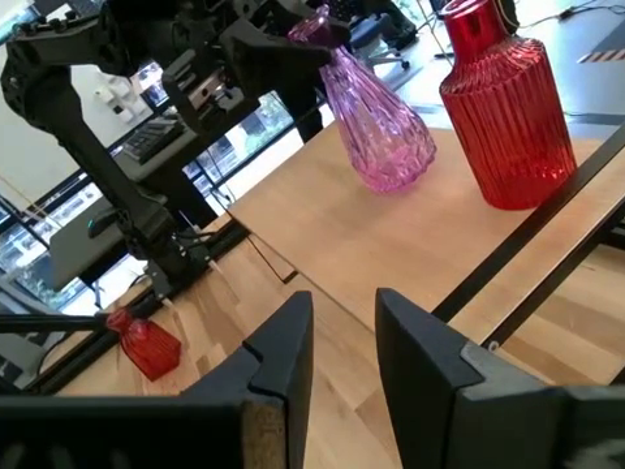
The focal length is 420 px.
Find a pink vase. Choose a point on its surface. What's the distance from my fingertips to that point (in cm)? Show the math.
Where the fingertips would meet: pixel (345, 307), depth ≈ 10.9 cm
Pink vase: pixel (374, 124), depth ≈ 33.3 cm
Forward = object depth - fingertip depth = 33.3 - 10.9 = 22.4 cm
Right of the fingertips ≈ 4.4 cm
Down from the fingertips ≈ -10.6 cm
Straight-line distance = √(forward² + right² + down²) = √(22.4² + 4.4² + (-10.6)²) = 25.2 cm
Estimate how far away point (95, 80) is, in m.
2.796
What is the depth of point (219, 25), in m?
0.328
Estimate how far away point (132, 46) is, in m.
0.407
